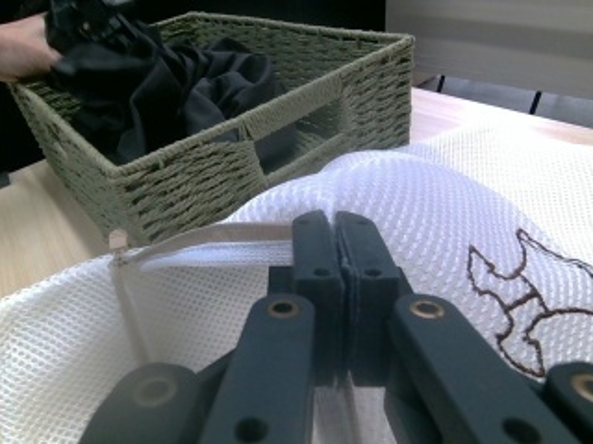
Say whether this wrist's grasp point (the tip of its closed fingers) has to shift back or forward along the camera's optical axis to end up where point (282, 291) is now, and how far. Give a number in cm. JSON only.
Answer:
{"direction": "back", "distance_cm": 2.5}

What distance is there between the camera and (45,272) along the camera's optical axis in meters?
0.348

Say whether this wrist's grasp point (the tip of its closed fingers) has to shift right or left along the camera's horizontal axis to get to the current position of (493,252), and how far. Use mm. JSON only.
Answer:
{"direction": "right", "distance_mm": 75}

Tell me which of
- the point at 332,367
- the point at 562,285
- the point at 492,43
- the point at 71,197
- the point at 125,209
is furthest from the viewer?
the point at 492,43

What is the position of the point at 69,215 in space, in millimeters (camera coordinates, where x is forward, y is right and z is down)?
(418, -237, -7)

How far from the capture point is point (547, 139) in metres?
0.396

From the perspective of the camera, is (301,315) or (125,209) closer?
(301,315)

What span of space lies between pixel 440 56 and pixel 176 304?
175.9 centimetres

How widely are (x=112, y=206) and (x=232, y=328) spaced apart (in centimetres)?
15.8

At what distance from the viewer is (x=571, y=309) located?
0.160 meters

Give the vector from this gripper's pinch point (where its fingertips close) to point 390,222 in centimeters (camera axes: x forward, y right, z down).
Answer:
(5.0, 2.9, -0.6)

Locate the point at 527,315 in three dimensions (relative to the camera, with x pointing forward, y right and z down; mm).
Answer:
(158, 91, 37)

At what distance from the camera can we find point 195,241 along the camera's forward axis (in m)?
0.152

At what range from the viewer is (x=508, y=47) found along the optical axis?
1.437 metres

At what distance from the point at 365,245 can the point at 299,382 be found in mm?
44

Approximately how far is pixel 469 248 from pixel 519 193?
0.192 metres

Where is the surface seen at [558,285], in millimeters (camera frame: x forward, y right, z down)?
(166, 108, 26)

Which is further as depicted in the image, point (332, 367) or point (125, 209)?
point (125, 209)

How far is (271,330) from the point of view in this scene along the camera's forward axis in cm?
6.4

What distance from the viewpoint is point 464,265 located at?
0.162 m

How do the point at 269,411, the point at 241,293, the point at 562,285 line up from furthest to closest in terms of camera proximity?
the point at 562,285, the point at 241,293, the point at 269,411

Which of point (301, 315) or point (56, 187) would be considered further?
point (56, 187)

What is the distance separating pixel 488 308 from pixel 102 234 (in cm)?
33.4

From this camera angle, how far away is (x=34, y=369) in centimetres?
13.9

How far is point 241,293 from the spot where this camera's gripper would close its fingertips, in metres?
0.044

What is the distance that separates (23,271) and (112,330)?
0.890 feet

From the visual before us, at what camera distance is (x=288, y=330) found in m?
0.064
